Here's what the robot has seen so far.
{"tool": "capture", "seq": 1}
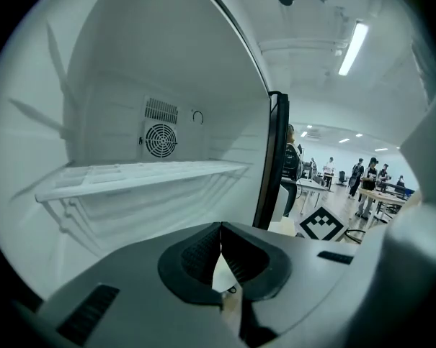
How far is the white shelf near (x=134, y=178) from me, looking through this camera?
~78mm

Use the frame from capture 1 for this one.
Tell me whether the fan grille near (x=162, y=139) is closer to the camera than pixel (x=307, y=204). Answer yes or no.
yes

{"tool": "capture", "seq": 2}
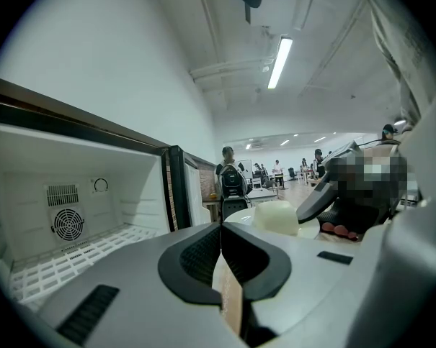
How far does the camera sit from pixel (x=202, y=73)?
~1354mm

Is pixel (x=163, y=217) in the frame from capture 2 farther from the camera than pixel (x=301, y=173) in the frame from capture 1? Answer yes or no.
no

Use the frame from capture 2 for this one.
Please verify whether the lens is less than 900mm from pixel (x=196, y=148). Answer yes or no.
no

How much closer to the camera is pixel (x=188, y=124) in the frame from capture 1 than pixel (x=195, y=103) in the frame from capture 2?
1248mm

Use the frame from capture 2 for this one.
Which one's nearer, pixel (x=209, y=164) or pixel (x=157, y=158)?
pixel (x=157, y=158)

